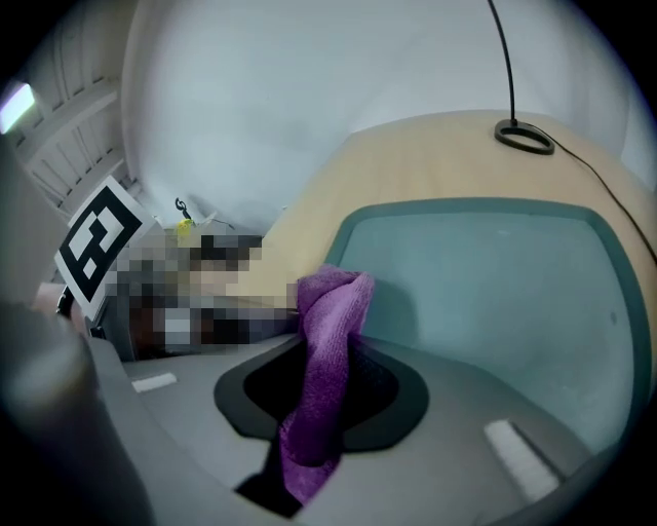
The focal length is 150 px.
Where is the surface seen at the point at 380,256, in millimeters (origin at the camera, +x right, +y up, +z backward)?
(53, 2, -154)

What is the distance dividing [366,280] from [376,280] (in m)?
0.032

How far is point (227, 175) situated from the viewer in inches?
43.08

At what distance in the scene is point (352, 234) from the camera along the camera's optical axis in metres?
0.190

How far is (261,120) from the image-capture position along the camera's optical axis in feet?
2.184

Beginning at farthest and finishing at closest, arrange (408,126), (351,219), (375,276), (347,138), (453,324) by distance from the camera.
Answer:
1. (347,138)
2. (408,126)
3. (351,219)
4. (375,276)
5. (453,324)

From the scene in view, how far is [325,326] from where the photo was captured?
0.095m

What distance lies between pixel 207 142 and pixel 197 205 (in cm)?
123.1

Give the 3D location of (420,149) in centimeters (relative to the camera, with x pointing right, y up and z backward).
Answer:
(19.3, 22.8, -25.9)

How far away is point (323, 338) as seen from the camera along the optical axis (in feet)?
0.291

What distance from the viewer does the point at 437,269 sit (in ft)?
0.389

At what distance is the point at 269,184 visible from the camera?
42.09 inches

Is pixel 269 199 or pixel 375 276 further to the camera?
pixel 269 199

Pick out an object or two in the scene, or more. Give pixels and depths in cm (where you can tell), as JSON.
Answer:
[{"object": "cloth", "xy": [332, 318], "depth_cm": 9.6}, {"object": "tray", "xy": [494, 276]}]

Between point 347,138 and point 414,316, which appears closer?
point 414,316

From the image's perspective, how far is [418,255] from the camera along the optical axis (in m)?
0.135

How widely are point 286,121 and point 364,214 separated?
0.848 metres

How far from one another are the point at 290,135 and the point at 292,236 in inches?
31.63
